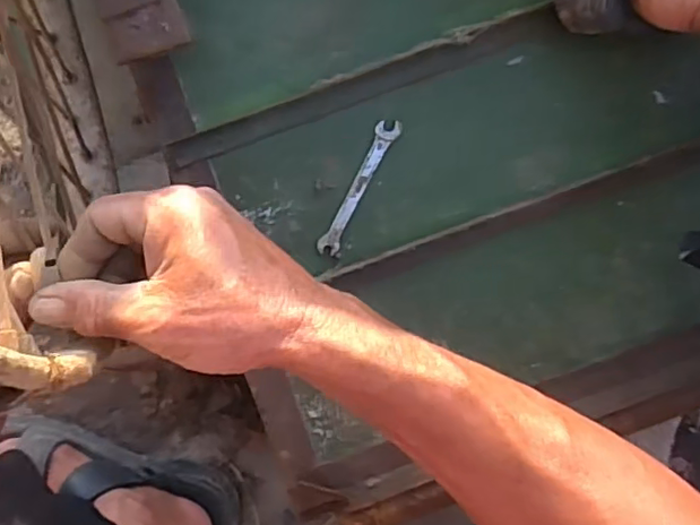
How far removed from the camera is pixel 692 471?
2.735ft

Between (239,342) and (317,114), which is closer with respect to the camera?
(239,342)

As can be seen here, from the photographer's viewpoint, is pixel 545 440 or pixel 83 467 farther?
pixel 83 467

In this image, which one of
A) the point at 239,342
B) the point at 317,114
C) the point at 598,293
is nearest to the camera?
the point at 239,342

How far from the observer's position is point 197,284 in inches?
11.19

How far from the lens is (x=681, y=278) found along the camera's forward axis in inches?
19.96

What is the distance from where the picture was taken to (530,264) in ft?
1.570

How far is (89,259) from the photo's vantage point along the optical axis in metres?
0.307

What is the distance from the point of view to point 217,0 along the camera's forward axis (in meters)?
0.426

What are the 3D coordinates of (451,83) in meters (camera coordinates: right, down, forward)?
(0.072, -0.128, 0.457)

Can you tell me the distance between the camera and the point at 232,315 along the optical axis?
0.285 m

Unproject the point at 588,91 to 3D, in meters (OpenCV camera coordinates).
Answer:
(0.171, -0.124, 0.469)

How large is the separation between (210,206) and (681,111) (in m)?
0.366

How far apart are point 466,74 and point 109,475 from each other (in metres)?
0.529

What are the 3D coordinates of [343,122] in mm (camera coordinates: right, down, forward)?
(-5, -98, 448)

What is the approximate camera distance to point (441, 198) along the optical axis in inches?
18.82

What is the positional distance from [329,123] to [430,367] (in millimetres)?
213

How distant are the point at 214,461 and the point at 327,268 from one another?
388 mm

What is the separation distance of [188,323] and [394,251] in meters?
0.206

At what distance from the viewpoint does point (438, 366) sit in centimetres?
30.3

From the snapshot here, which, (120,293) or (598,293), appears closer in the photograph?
(120,293)

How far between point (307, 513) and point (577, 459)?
0.247 metres

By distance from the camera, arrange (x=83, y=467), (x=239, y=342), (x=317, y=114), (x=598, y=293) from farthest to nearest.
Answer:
1. (x=83, y=467)
2. (x=598, y=293)
3. (x=317, y=114)
4. (x=239, y=342)
